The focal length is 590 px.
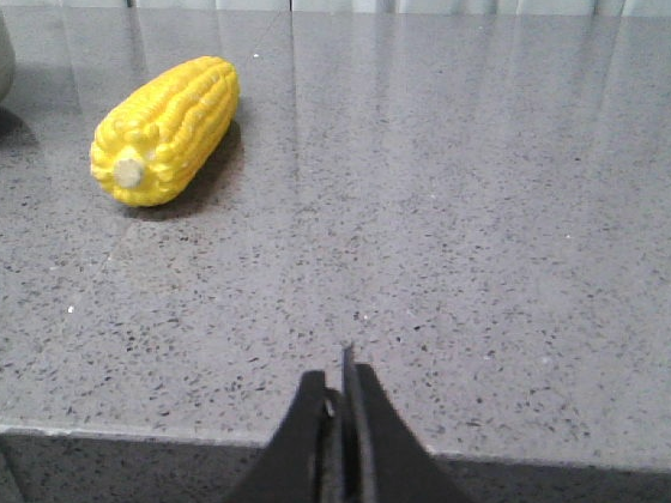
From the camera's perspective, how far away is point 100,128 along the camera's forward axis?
274mm

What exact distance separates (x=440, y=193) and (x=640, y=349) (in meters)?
0.132

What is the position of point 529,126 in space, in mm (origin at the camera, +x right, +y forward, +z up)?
(129, 398, 84)

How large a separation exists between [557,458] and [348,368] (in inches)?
3.74

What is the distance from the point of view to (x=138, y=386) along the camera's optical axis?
0.195 metres

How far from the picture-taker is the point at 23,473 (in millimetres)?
188

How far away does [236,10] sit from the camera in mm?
720

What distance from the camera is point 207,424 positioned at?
7.17 inches

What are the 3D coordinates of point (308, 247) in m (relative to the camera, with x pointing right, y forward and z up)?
(-0.012, 0.268, 0.002)

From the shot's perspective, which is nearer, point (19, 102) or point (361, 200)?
point (361, 200)

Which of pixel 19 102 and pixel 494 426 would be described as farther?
pixel 19 102

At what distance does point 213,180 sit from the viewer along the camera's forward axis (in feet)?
1.071

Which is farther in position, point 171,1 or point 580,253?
point 171,1

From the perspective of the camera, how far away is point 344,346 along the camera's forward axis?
0.212 m

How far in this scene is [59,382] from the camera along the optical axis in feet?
0.644

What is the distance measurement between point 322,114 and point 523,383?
10.58 inches

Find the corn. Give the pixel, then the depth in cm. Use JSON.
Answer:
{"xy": [167, 129], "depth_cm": 27.4}

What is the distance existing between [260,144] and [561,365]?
23.2 cm
